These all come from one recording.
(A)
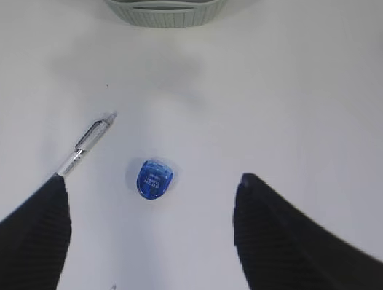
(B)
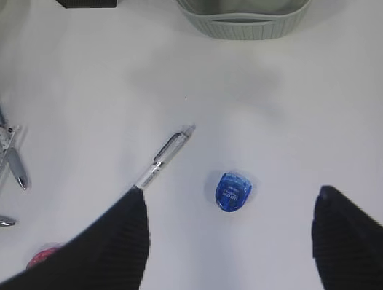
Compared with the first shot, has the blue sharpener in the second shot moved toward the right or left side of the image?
right
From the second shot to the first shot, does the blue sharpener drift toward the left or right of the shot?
left
